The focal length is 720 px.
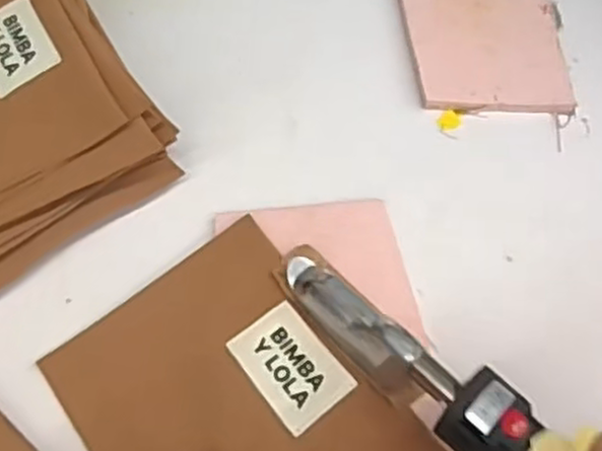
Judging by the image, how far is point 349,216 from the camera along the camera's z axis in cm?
43.1

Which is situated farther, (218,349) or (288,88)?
(288,88)

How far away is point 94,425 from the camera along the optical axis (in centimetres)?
36.6

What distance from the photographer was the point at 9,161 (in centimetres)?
38.3

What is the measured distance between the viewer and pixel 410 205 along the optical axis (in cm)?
44.8

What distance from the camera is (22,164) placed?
1.256ft

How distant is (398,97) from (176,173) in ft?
0.530

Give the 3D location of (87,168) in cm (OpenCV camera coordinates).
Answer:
(-11.6, -3.2, 38.6)

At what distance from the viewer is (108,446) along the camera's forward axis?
1.187 feet

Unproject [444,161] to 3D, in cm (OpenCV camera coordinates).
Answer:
(9.2, -4.3, 46.6)

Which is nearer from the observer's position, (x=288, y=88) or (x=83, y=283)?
(x=83, y=283)

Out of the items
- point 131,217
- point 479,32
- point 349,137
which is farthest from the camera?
point 479,32

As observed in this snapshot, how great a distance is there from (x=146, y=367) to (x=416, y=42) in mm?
288

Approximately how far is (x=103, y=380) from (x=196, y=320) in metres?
0.055

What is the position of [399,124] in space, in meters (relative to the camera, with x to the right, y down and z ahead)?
(0.065, -0.069, 0.476)

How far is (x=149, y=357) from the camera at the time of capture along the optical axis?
385mm

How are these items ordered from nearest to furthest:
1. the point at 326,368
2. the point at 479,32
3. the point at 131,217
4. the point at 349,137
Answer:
the point at 326,368 < the point at 131,217 < the point at 349,137 < the point at 479,32

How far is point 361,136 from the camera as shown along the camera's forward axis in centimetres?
47.0

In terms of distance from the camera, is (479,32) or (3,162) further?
(479,32)

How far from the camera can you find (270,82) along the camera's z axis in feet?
1.590

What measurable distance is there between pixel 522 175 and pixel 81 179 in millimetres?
272

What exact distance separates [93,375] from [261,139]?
17.4cm

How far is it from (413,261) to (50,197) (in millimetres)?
206
